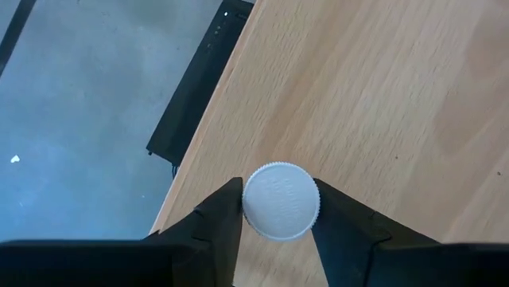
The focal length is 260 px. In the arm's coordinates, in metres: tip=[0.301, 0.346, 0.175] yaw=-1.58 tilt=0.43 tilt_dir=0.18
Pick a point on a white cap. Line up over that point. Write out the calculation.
White cap: at (281, 194)
Where the gripper would land: (279, 190)
Gap right in the picture: about 0.001 m
Gap up in the picture: about 0.002 m
Picture right, in the arm's axes = (cos(yaw), sin(yaw)) = (cos(-1.58), sin(-1.58)) = (-0.009, -1.000)
Picture up, in the arm's axes = (-sin(yaw), cos(yaw)) = (1.000, -0.009)
Move = gap right * picture right + gap up * picture up = 0.001 * (-0.009, -1.000) + 0.002 * (1.000, -0.009) = (0.002, -0.001) m
Goal = tip + move = (0.301, 0.346) + (0.002, -0.001) = (0.303, 0.345) m
Length of the move = sqrt(0.002^2 + (-0.001)^2) = 0.002 m
Lined up already (within 0.02 m)? 0.002 < 0.02, so yes
